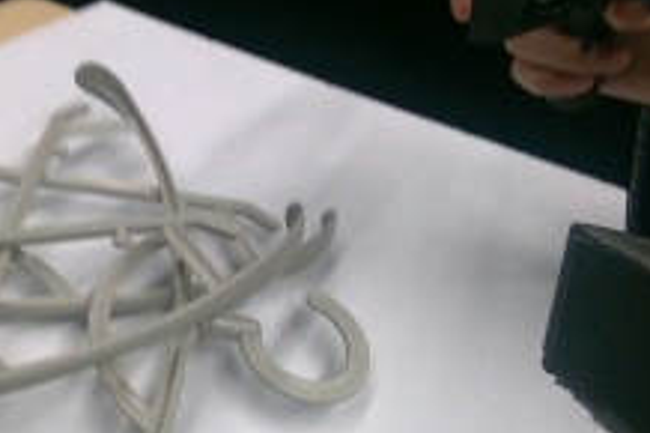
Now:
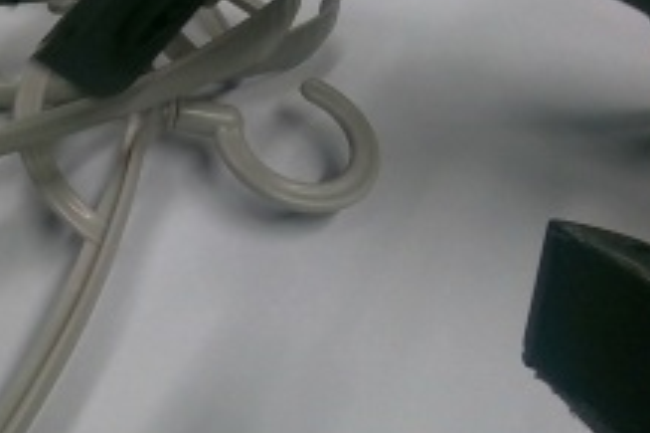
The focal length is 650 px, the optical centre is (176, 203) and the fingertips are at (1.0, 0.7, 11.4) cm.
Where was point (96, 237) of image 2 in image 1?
[153, 430]
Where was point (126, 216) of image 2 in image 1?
[175, 413]
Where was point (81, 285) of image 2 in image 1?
out of view
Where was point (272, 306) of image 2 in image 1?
out of view
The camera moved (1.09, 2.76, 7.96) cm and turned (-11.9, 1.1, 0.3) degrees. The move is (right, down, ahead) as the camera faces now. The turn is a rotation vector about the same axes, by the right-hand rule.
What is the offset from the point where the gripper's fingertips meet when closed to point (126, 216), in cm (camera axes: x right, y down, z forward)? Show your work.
Match in image 1: (175, 413)
Lens distortion: small
Corrected for the turn = (175, 413) rotated by (11.9, -1.1, -0.3) degrees = (163, 271)
Shift in y = 271 - 216 = 55 px
Pixels from centre = 271 - 203 = 68 px
Depth = (focal length · move down - pixels from centre · move ahead) / shift = (650 · 2.76 - 68 · 7.96) / 55 = (1794 - 541.28) / 55 = 1252.72 / 55 = 22.8 cm
Right of the camera = (x - centre x) · depth / focal length = (126 - 176) · 22.8 / 650 = -1.8 cm
Down from the camera = (y - centre y) · depth / focal length = (216 - 203) · 22.8 / 650 = 0.5 cm
From the fingertips = (right, down, depth) - fingertips = (-1.8, 0.5, 22.8) - (1.0, 0.7, 11.4) = (-2.8, -0.2, 11.4) cm
Would closing now pinch that exact spot? no
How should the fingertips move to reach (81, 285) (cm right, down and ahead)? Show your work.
Match in image 1: out of view, so can't triangulate
Estimated depth ≈ 19.9 cm
Right of the camera = (x - centre x) · depth / focal length = (81 - 176) · 19.9 / 650 = -2.9 cm
Down from the camera = (y - centre y) · depth / focal length = (285 - 203) · 19.9 / 650 = 2.5 cm
From the fingertips = (right, down, depth) - fingertips = (-2.9, 2.5, 19.9) - (1.0, 0.7, 11.4) = (-3.9, 1.8, 8.5) cm
Would closing now pinch that exact spot? no
